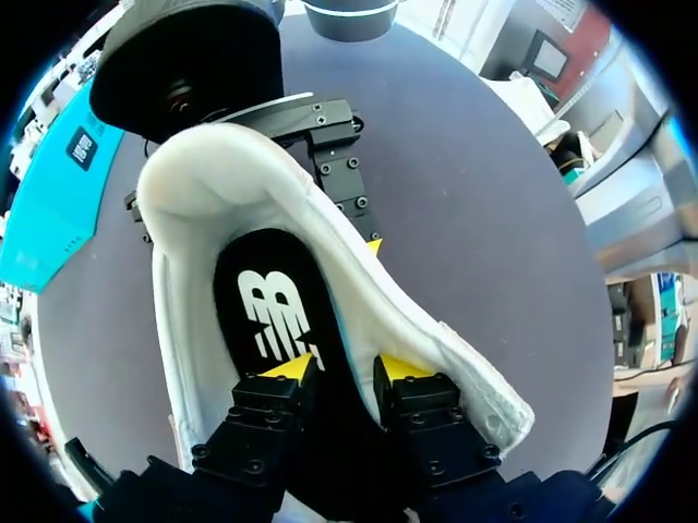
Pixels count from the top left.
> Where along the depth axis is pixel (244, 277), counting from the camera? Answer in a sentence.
The camera is 10.5 centimeters from pixel (244, 277).
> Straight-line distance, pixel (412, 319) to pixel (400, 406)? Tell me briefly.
3.2 centimeters
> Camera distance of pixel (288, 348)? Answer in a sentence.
The camera is 10.6 centimeters from pixel (288, 348).
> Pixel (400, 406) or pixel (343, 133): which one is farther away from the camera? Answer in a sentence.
The farther one is pixel (343, 133).
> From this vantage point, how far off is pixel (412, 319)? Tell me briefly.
About 8.2 centimeters.
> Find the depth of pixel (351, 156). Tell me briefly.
Looks like 10.3 centimeters.
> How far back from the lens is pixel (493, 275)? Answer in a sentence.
It's about 16.6 centimeters away.
